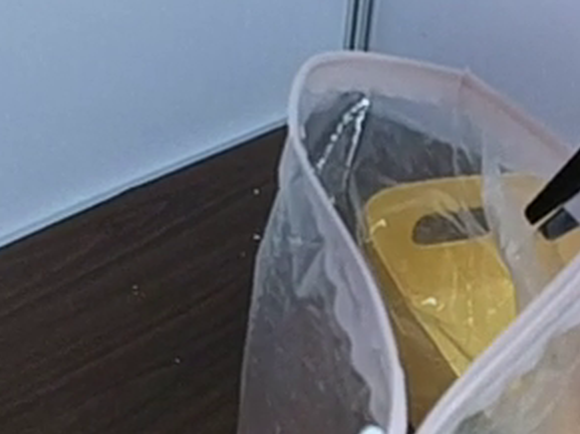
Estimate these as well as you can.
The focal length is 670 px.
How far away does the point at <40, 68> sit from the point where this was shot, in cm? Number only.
62.1
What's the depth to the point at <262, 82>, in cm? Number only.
85.7
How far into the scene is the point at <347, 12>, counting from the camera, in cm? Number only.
92.7
